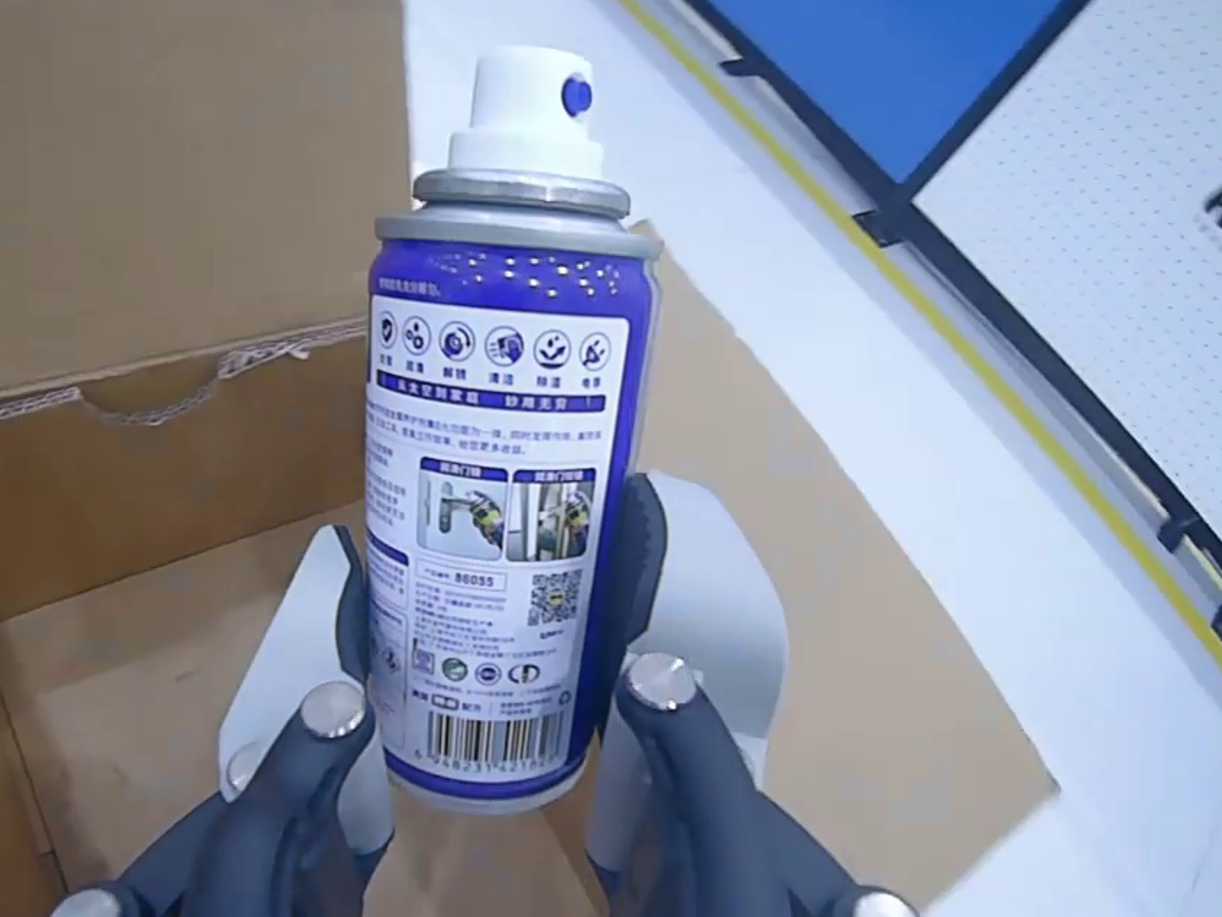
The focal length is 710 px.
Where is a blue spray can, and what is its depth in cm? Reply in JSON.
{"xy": [515, 301], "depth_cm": 8.5}
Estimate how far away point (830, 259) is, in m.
1.89
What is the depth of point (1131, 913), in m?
1.20
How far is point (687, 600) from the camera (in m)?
0.10
